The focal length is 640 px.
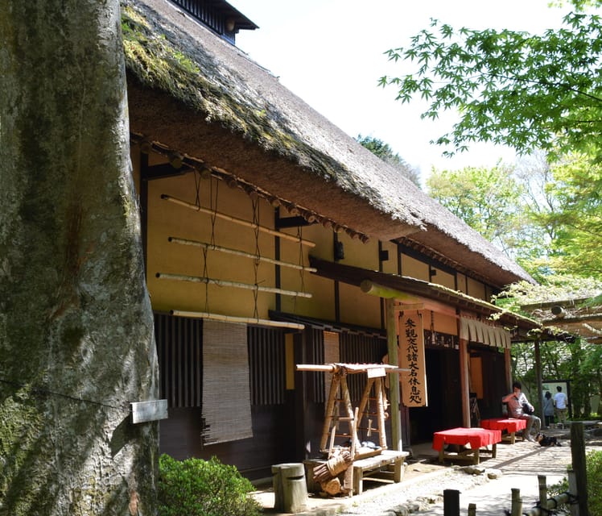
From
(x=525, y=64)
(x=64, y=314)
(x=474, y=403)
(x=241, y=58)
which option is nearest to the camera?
(x=64, y=314)

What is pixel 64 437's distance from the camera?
2689 mm

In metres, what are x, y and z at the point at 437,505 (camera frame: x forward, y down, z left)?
(7.37, 2.85, -1.57)

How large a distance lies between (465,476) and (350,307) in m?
3.05

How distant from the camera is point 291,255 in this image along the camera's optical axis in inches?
354

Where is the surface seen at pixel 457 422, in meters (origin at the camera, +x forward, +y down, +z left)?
(14.48, 3.71, -3.55)

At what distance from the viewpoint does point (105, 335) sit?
2.82m

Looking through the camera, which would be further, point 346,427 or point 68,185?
point 346,427

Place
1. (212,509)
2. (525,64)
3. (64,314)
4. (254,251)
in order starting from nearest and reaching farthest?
1. (64,314)
2. (212,509)
3. (525,64)
4. (254,251)

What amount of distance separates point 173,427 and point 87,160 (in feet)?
14.5

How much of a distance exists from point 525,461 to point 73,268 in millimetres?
10056

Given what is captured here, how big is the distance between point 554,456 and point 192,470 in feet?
28.5

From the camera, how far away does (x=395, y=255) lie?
11891 mm

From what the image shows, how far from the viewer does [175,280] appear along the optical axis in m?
6.88

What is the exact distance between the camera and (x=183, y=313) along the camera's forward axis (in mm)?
6730

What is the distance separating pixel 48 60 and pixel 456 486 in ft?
24.5

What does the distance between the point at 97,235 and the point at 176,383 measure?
413 cm

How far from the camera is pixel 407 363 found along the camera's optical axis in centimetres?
977

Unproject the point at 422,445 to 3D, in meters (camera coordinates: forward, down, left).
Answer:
(13.38, 3.92, -2.55)

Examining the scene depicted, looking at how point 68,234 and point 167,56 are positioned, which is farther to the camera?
point 167,56

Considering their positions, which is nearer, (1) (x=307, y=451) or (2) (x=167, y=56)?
(2) (x=167, y=56)

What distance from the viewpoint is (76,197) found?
2.81 meters

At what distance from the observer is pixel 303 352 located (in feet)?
28.0
